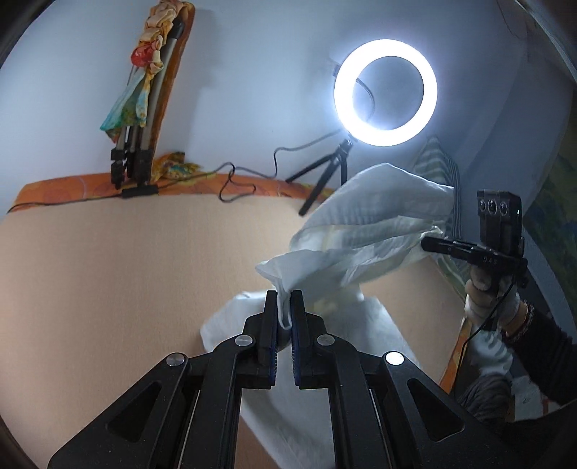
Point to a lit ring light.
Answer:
(385, 92)

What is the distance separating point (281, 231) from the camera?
402 mm

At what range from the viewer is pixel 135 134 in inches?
10.37

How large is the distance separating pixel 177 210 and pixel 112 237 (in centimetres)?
11.6

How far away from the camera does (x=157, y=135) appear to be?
0.966ft

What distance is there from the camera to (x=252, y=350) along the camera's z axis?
7.5cm

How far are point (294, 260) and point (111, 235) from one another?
10.36 inches

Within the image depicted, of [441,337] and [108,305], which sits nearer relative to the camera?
[108,305]

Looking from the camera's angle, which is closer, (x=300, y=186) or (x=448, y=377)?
(x=448, y=377)

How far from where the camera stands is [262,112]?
40.9 centimetres

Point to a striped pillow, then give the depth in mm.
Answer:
[444,170], 737 mm

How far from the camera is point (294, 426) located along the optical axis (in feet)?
0.467

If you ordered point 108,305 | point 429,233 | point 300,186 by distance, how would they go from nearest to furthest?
point 108,305 → point 429,233 → point 300,186

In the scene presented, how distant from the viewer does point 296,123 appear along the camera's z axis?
0.466 metres

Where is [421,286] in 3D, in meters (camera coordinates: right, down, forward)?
(0.350, 0.120, 0.491)

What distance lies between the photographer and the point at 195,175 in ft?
1.374

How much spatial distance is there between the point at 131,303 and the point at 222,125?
357 millimetres

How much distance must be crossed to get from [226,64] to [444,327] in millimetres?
713

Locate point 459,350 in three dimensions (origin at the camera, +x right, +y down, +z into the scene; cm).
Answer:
(41.4, 26.1, 36.1)

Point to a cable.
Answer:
[234,184]

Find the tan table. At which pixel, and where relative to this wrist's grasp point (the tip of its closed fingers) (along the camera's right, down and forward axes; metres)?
[126,274], offset (-0.186, 0.006, 0.084)
